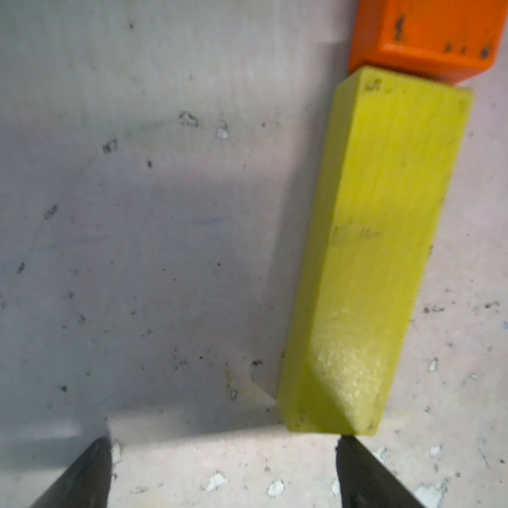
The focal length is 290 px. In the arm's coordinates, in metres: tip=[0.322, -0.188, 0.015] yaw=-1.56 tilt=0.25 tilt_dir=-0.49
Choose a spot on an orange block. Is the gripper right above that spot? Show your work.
Orange block: pixel (428, 36)
Going straight down, the gripper lands at: (223, 432)
Gap right in the image ≈ 0.044 m
Gap up in the image ≈ 0.104 m
Image right, in the arm's axes = (cos(yaw), sin(yaw)) = (cos(-1.56), sin(-1.56)) = (0.011, -1.000)
Image up, in the arm's axes = (-sin(yaw), cos(yaw)) = (1.000, 0.011)
Move = gap right × image right + gap up × image up = 0.044 × (0.011, -1.000) + 0.104 × (1.000, 0.011) = (0.104, -0.043) m
Target = tip + move = (0.322, -0.188) + (0.104, -0.043) = (0.426, -0.231) m
Length of the move = √(0.104² + (-0.043)²) = 0.113 m
Lined up (within 0.02 m)? 0.113 ≥ 0.02, so no
